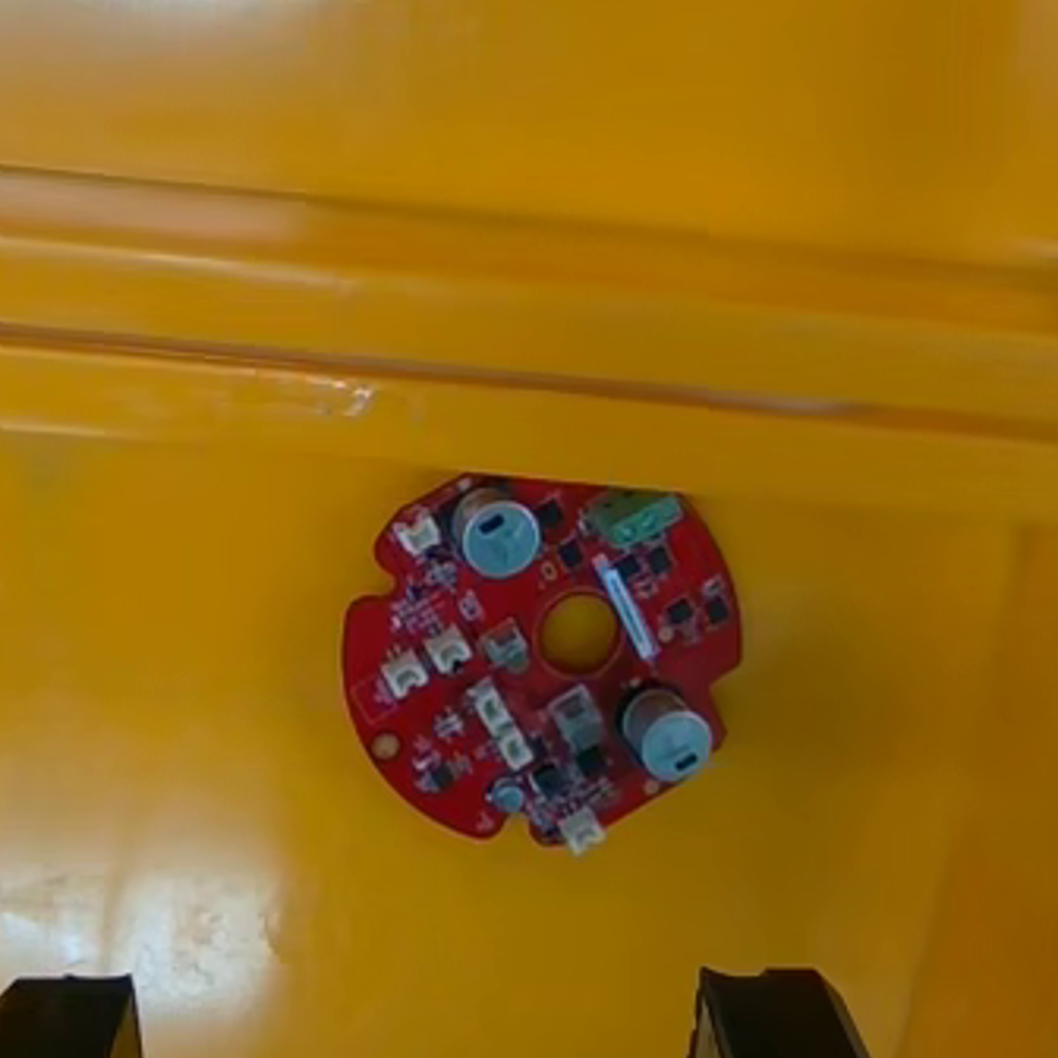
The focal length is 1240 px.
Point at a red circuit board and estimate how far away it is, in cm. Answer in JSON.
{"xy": [675, 609], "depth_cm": 28.1}
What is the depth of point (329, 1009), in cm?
31.1
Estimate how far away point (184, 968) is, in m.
0.31
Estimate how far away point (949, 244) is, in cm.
26.5
